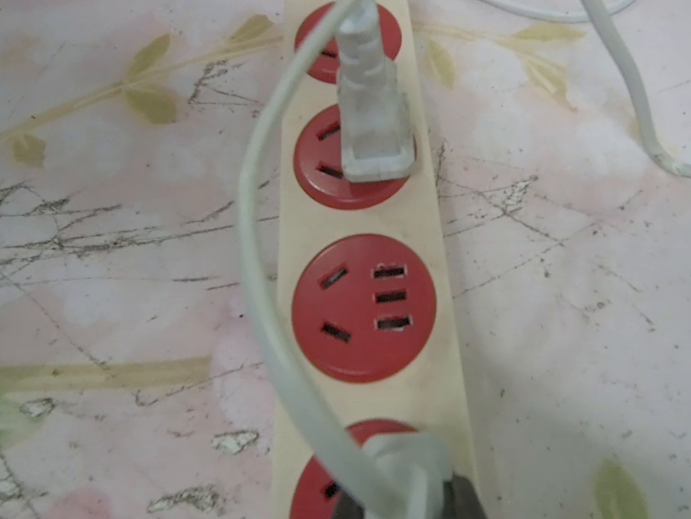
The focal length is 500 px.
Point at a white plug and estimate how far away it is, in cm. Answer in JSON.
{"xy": [380, 151], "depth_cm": 13.9}
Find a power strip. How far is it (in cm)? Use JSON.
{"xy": [365, 303], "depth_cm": 12.7}
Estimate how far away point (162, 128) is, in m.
0.200
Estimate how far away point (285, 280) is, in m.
0.134
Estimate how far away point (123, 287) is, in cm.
16.8
